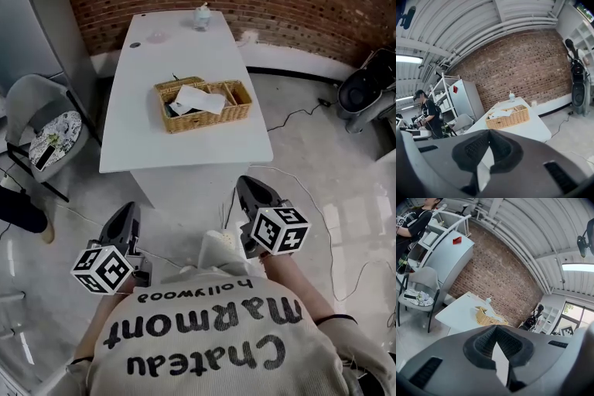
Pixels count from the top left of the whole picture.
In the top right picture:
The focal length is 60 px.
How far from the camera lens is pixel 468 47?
1266 millimetres

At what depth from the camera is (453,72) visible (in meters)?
1.815

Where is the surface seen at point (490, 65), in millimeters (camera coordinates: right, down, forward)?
(-111, -935, 1482)

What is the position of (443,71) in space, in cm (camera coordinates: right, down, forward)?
(-198.3, -109.4, 168.8)

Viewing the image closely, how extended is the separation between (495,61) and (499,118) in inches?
61.15

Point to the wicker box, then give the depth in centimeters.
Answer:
(507, 117), 37.3 centimeters

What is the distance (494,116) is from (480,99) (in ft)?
4.537

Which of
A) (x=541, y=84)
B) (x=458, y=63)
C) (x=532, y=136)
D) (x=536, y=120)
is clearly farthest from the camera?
(x=458, y=63)

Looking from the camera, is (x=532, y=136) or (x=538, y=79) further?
(x=538, y=79)

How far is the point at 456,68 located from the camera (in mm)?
1755

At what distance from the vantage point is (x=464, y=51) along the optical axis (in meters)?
1.315

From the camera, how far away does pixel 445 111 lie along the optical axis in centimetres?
131.7

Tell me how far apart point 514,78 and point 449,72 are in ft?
7.878

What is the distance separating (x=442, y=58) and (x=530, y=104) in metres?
3.191

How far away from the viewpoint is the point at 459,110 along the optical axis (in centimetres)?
122.0

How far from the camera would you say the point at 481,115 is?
1.447m

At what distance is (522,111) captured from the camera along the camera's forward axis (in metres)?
0.359

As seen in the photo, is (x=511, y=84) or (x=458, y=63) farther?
(x=458, y=63)
